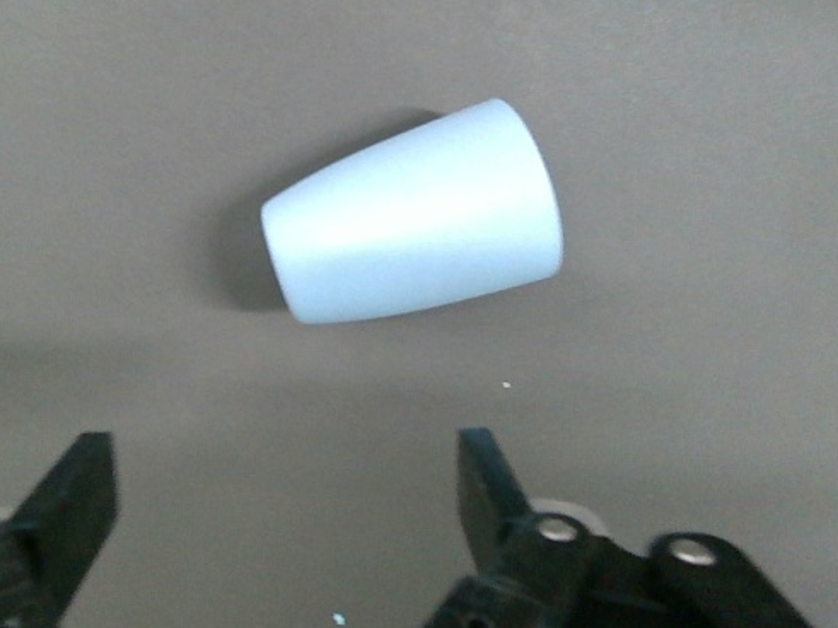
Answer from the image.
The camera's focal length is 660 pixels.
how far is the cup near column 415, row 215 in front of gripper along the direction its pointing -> 8.2cm in the pointing direction.
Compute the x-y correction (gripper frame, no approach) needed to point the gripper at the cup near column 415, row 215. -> Move 4.1cm to the right and 6.0cm up.
